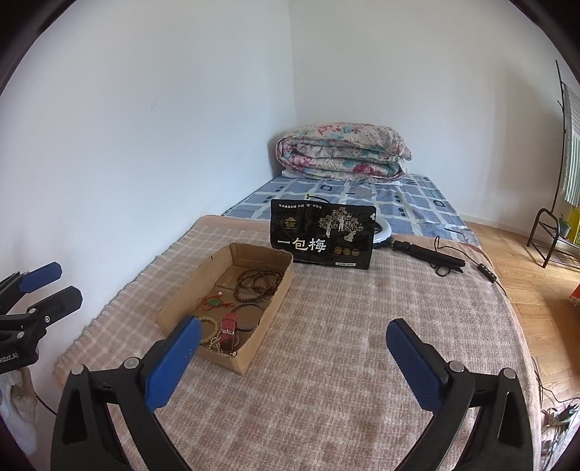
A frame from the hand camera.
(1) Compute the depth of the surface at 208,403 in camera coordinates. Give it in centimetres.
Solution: 25.7
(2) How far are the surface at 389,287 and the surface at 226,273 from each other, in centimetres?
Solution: 36.9
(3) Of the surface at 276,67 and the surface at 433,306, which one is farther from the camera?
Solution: surface at 276,67
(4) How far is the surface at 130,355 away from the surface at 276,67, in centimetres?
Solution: 155.5
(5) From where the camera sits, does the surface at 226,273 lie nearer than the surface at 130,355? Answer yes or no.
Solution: No.
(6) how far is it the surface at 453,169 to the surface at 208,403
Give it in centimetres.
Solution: 191.4
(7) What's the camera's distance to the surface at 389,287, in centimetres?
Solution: 44.7
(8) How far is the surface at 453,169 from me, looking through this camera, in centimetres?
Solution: 129.1
